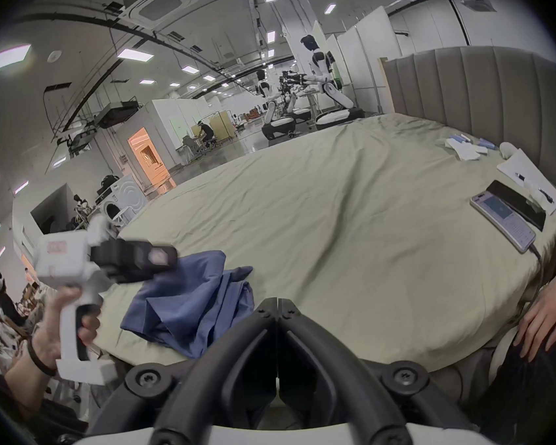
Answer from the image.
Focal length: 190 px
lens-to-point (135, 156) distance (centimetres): 609
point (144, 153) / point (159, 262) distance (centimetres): 882
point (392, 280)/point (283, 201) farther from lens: point (283, 201)
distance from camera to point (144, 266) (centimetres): 20
